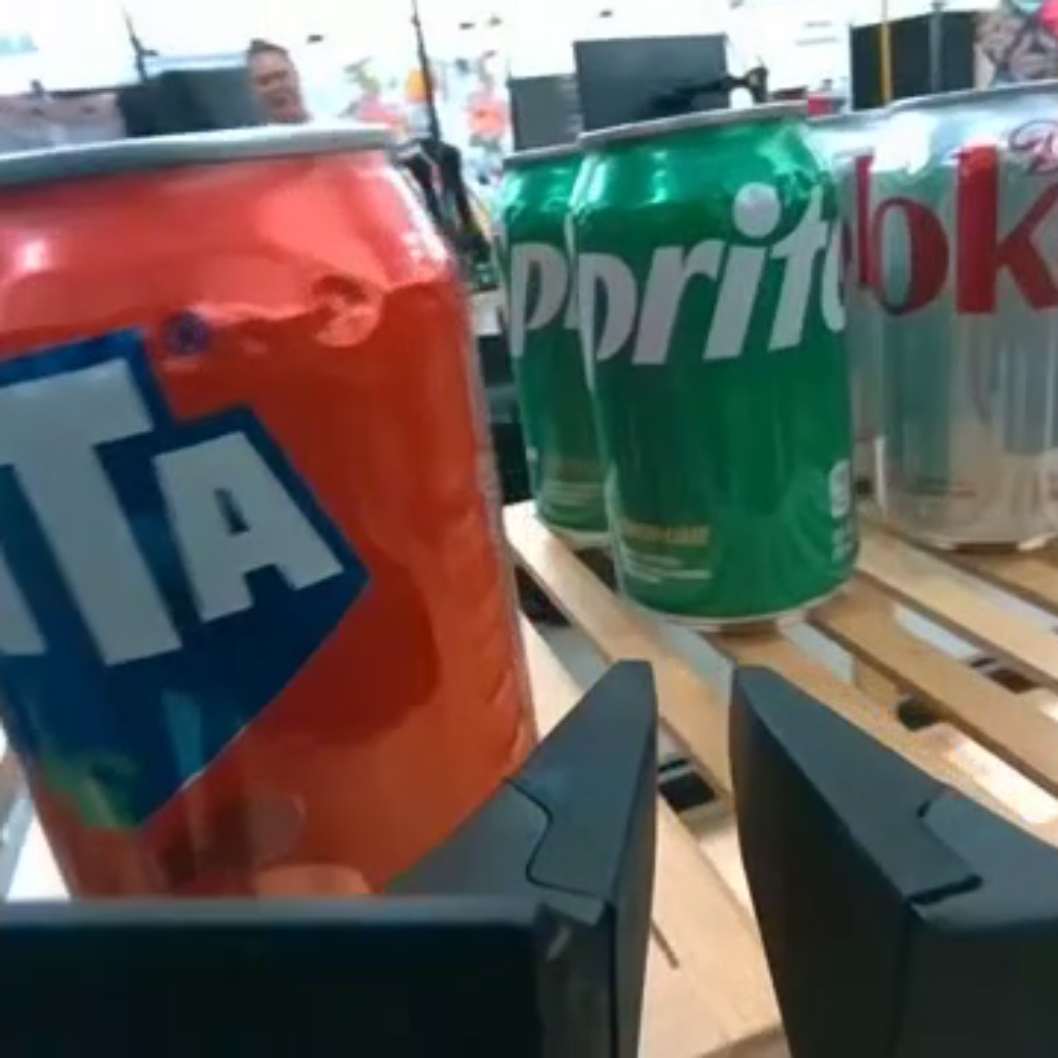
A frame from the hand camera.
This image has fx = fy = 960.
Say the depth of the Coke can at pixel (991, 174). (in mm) Maybe 230mm.
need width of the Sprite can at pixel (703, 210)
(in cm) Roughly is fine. Looks like 6cm.
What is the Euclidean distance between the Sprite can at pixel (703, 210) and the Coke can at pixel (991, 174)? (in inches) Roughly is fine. roughly 3in
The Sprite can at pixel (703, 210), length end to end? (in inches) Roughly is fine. Roughly 5in at its longest.
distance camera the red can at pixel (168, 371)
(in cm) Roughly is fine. The camera is 10cm from the red can at pixel (168, 371).
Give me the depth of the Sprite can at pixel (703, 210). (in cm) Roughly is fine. It's about 20cm away.
